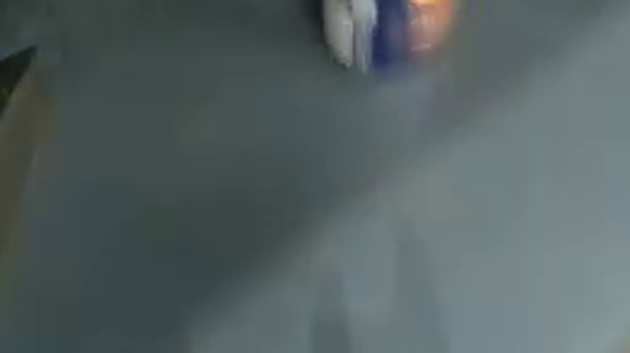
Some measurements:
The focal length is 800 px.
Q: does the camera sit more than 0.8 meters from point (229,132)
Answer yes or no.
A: No.
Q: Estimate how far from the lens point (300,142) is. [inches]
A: ~14.0 inches.
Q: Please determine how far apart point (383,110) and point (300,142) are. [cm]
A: ~4.1 centimeters.
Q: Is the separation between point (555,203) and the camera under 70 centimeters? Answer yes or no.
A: Yes.
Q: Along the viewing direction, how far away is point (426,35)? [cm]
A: ~35.6 centimeters.
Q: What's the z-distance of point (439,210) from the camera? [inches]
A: ~13.2 inches.
